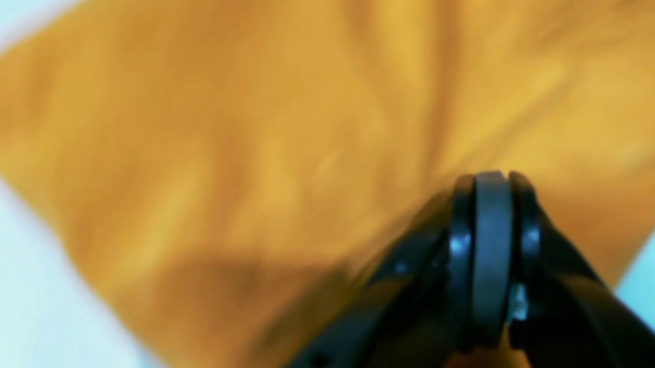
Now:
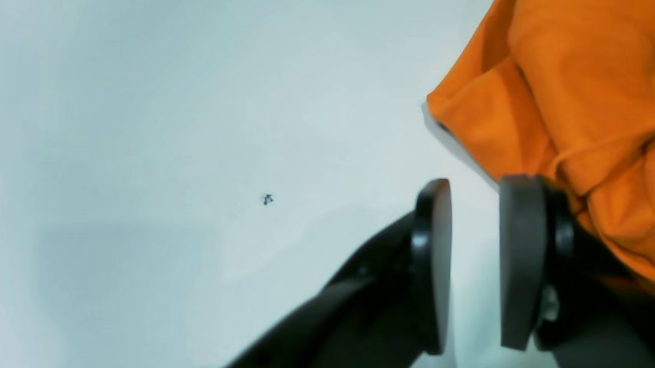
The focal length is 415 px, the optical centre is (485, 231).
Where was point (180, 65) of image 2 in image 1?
out of view
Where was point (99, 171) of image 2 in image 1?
out of view
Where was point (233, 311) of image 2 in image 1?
out of view
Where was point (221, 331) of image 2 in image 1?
out of view
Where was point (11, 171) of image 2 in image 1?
out of view
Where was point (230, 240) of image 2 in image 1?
out of view
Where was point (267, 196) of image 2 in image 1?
out of view
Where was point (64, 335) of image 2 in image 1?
out of view
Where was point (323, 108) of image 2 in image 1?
out of view
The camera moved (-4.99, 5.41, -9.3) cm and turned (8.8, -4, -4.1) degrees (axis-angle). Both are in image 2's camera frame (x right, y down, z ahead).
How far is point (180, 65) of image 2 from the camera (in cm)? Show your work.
In image 1: out of view, so can't triangulate
Depth ≈ 13.8 cm
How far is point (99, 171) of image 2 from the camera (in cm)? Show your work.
In image 1: out of view, so can't triangulate
Depth ≈ 12.1 cm
